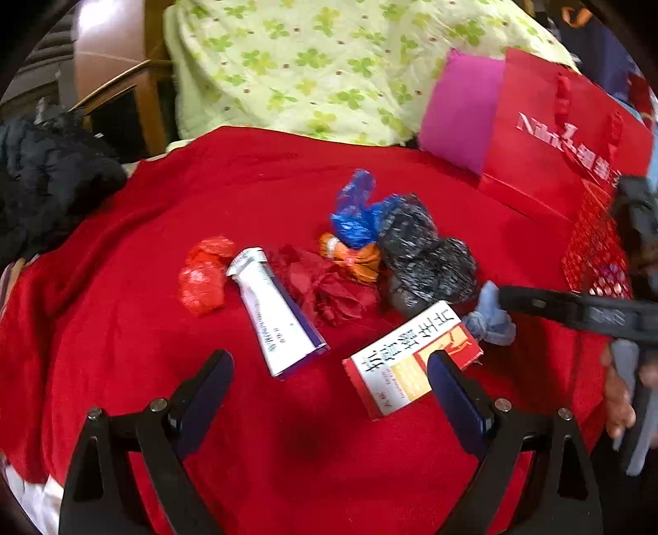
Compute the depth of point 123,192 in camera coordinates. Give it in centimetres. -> 43.8 cm.
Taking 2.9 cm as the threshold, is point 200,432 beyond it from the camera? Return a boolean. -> True
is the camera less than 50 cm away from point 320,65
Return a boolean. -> False
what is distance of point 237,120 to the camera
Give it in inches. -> 29.7 in.
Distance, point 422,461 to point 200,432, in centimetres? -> 15.1 cm.
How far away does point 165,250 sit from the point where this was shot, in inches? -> 12.7 in.
